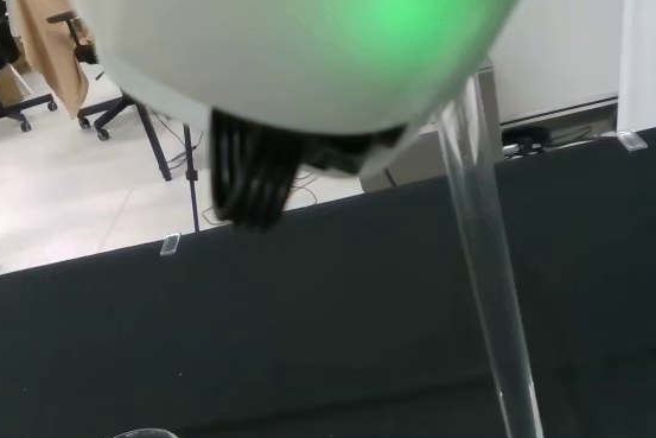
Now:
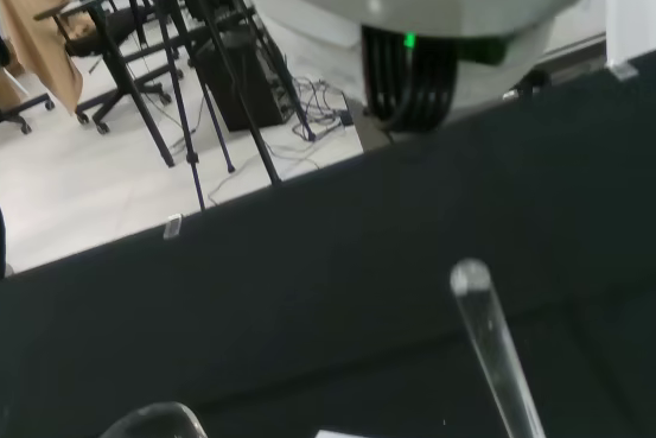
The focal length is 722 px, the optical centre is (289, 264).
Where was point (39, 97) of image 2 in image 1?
[43, 97]
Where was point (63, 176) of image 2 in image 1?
[58, 178]
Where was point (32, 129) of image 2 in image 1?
[32, 128]
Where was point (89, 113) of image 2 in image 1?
[91, 118]
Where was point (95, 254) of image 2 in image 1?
[88, 263]
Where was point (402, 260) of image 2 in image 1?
[400, 304]
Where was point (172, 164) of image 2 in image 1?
[169, 178]
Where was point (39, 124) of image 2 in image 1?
[40, 123]
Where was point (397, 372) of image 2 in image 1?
[388, 418]
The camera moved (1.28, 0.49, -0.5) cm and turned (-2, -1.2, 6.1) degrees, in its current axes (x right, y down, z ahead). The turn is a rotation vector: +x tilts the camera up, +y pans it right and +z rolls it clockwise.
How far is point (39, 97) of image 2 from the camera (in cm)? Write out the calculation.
Match in image 1: (43, 97)
Lens distortion: small
With the camera's turn undone = (43, 97) rotated by (2, 1.2, -6.1) degrees = (40, 98)
Shift in x = 40 - 39 = 1 px, too small to triangulate
Estimated depth ~ 510.3 cm
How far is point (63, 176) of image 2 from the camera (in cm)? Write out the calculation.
Match in image 1: (58, 178)
Lens distortion: small
With the camera's turn undone = (58, 178) rotated by (2, 1.2, -6.1) degrees = (64, 177)
Shift in x = 64 - 63 = 1 px, too small to triangulate
Estimated depth ~ 373.6 cm
